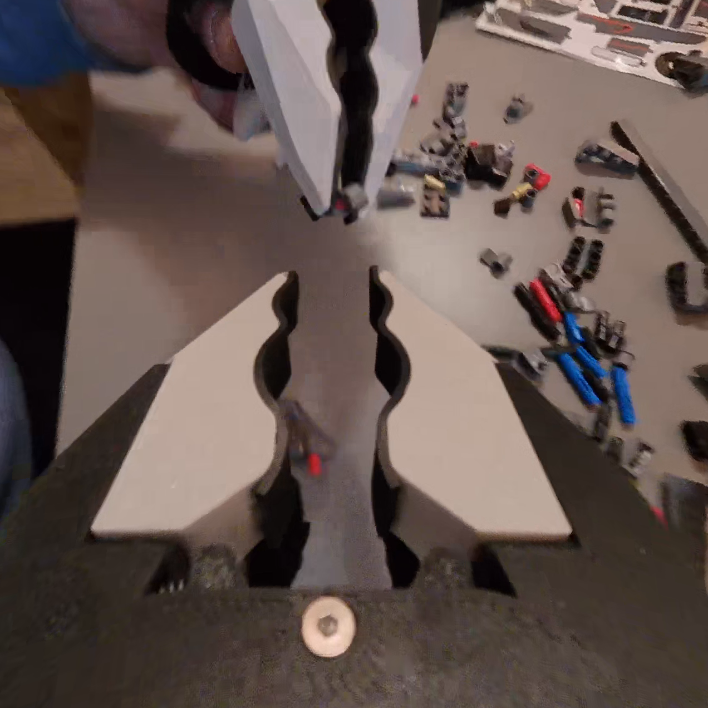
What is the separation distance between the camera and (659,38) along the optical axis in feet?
0.97

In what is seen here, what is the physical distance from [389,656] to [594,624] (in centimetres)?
2.6

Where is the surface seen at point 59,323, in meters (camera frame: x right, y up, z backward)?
(-0.222, 0.026, -0.326)

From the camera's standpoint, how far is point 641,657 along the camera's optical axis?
0.06 m

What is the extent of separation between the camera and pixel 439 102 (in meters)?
0.28

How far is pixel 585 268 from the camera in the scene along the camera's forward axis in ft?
0.75

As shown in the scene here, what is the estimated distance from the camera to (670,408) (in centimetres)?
20.4

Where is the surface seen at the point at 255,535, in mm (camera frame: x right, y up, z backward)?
(-16, -28, -74)

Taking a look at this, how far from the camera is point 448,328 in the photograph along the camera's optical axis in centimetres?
10.5

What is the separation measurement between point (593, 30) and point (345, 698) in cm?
40.7

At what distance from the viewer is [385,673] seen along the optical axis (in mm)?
49

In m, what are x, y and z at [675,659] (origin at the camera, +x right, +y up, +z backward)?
(0.036, -0.034, -0.056)

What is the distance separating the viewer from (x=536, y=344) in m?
0.22

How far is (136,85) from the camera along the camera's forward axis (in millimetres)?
305
